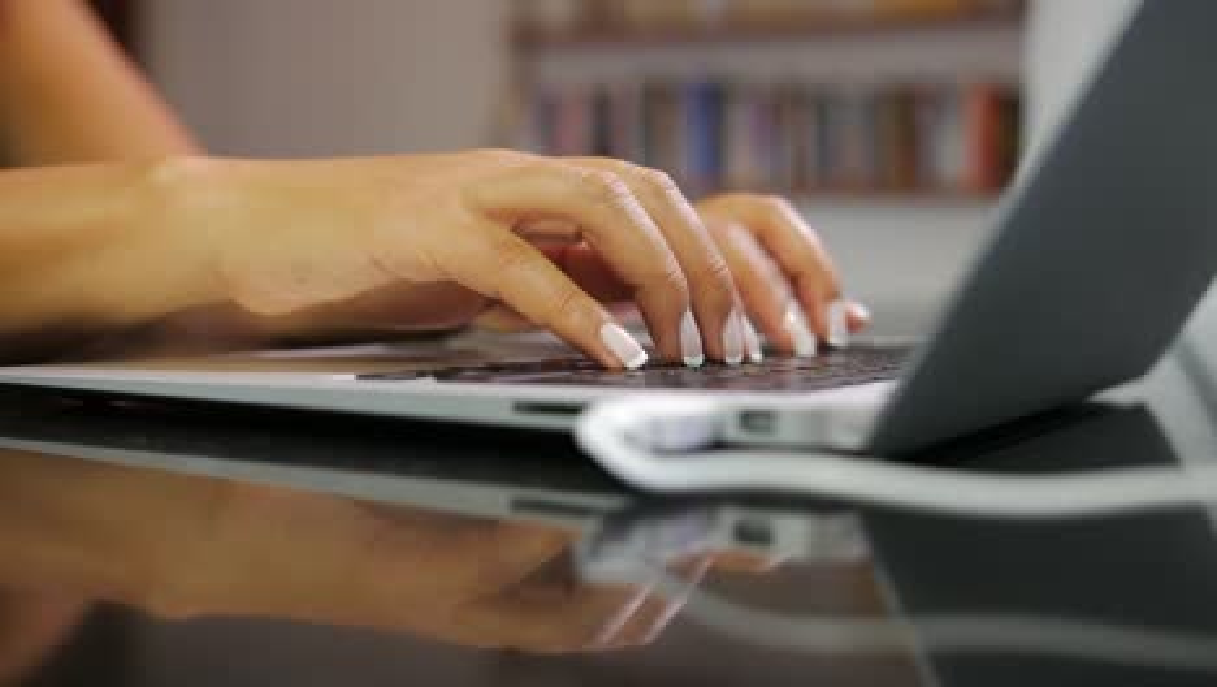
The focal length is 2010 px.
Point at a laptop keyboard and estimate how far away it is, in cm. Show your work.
Pixel: (677, 373)
Edges: (360, 378), (901, 368)
Span in the image = sqrt((901 - 360)^2 + (378 - 368)^2) = 541 px
Real span ≈ 13.5 cm
Depth = focal length * real span / span in the image = 2010 * 13.5 / 541 = 50.2 cm
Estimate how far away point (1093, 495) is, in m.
0.38
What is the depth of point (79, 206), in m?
0.59
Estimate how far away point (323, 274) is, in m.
0.56
